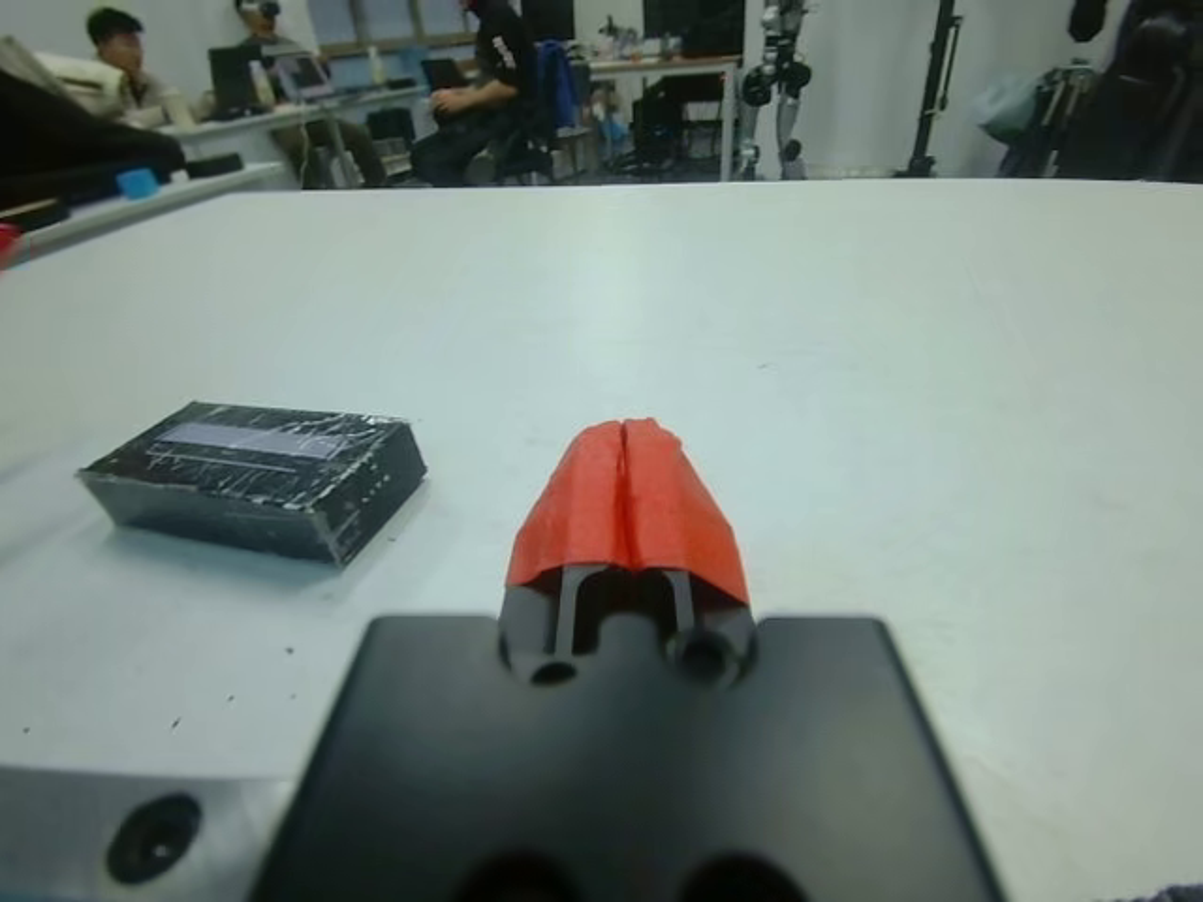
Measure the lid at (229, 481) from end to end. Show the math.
Actual size: about 12.4 cm
Edges: (82, 469), (409, 496)
Size in pixels = sqrt((409 - 82)^2 + (496 - 469)^2) = 328 px
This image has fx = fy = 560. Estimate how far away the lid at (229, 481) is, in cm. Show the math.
Depth = focal length * actual size / size in pixels = 560 * 12.4 / 328 = 21.2 cm
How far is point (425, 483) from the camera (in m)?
0.221
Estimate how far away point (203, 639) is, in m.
0.167
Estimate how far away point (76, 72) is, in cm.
95.1
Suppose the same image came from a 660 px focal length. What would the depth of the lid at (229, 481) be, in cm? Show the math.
Depth = focal length * actual size / size in pixels = 660 * 12.4 / 328 = 25.0 cm
